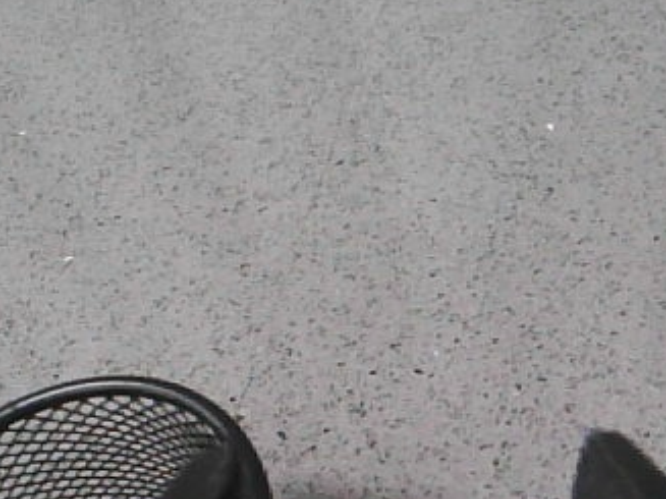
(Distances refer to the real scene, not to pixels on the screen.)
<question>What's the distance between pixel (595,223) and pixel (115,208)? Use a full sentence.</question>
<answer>A straight line from pixel (595,223) to pixel (115,208) would be 7.8in long.</answer>
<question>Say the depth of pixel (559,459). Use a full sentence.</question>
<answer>Measured from the camera, pixel (559,459) is 11.8in away.</answer>
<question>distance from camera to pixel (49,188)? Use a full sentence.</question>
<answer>In this image, the depth of pixel (49,188) is roughly 17.5in.</answer>
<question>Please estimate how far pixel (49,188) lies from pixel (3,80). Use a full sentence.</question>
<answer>The real-world distance between pixel (49,188) and pixel (3,80) is approximately 3.9in.</answer>
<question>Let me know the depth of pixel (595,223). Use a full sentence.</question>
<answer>Pixel (595,223) lies at roughly 14.2in from the camera.</answer>
